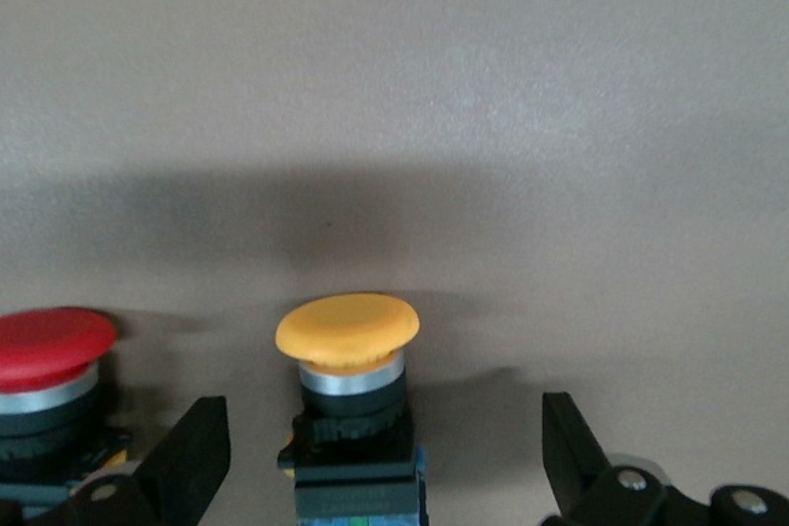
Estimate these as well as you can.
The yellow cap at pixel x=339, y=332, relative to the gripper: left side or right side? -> Left.
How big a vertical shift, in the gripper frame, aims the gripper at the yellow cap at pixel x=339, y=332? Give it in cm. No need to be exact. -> 3 centimetres up.
